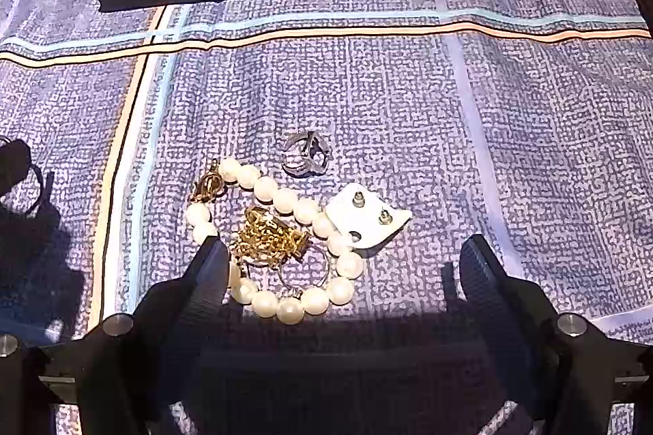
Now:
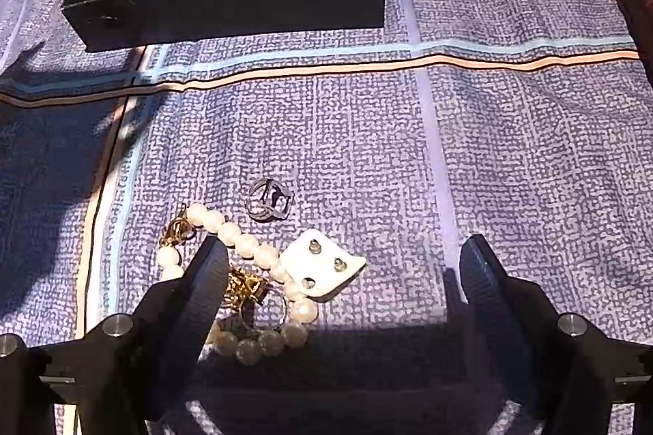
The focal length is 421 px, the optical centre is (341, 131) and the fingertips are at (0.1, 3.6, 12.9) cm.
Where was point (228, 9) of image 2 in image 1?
out of view
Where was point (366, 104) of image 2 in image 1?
[400, 65]
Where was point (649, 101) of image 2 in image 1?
out of view
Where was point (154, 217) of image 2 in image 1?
[180, 174]
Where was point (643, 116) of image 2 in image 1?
out of view
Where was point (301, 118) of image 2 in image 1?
[335, 76]
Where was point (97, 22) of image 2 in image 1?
out of view
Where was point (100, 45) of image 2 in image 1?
[115, 5]
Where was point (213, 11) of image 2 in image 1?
out of view
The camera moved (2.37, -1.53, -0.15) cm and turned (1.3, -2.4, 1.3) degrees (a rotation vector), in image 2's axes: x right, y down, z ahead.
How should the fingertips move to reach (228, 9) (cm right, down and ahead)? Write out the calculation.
In image 1: out of view, so can't triangulate
Depth by eye ≈ 21.7 cm
Right of the camera ≈ -6.1 cm
Down from the camera ≈ -6.6 cm
Offset = (right, down, depth) - fingertips = (-6.1, -6.6, 21.7) - (0.1, 3.6, 12.9) = (-6.2, -10.2, 8.8) cm
Between the fingers? no
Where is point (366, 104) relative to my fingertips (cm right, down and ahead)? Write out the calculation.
In image 1: (400, 65)
Lens distortion: small
With the camera's turn undone = (400, 65) rotated by (-1.3, 2.4, -1.3) degrees = (416, 73)
Parallax in x = 416 - 366 = 50 px
Pixels from centre = 416 - 341 = 75 px
Depth = (focal length * move right - pixels from centre * move ahead) / parallax = (421 * 2.37 - 75 * (-0.15)) / 50 = (997.77 - (-11.25)) / 50 = 1009.02 / 50 = 20.2 cm
Right of the camera = (x - centre x) * depth / focal length = (366 - 341) * 20.2 / 421 = 1.2 cm
Down from the camera = (y - centre y) * depth / focal length = (104 - 131) * 20.2 / 421 = -1.3 cm
Offset = (right, down, depth) - fingertips = (1.2, -1.3, 20.2) - (0.1, 3.6, 12.9) = (1.1, -4.9, 7.3) cm
Between the fingers? no
